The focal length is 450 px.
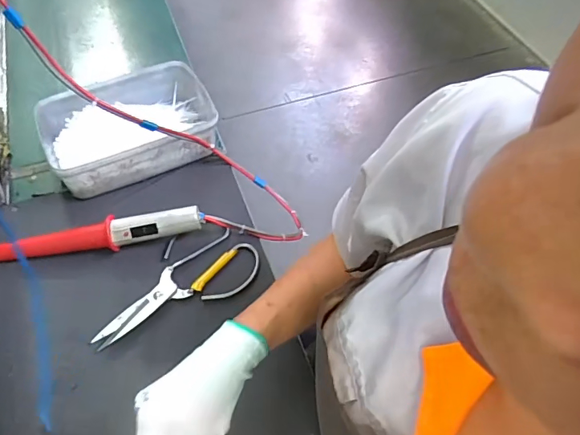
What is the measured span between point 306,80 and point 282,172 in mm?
590

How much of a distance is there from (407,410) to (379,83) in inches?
73.19

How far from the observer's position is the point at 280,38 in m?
2.238

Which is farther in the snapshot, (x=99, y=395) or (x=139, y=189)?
(x=139, y=189)

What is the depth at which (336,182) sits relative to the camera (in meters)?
1.633

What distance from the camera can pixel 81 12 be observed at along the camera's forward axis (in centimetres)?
86.4

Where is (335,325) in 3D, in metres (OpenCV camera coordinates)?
(0.031, 0.074, 0.311)

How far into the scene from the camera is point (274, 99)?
194.7cm

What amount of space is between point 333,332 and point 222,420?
123 millimetres

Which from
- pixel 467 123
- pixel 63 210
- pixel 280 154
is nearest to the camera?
pixel 467 123

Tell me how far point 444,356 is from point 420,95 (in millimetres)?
1924

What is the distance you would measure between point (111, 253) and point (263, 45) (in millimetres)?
1870

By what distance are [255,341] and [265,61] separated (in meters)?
1.944

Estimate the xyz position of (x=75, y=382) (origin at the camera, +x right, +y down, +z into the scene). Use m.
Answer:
(-0.222, 0.171, 0.449)

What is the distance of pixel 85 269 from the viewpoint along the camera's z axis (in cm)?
52.6

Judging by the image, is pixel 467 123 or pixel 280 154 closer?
pixel 467 123

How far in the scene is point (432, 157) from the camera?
27.0 cm

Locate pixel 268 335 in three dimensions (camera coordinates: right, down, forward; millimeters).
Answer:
(-20, 106, 399)

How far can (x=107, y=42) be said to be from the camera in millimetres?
795

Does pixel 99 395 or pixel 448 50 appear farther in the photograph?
pixel 448 50

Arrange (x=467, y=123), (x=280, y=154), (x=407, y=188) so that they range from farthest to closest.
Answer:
(x=280, y=154) > (x=407, y=188) > (x=467, y=123)

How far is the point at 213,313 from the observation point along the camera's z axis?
1.655 ft

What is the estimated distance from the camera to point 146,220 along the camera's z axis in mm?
527
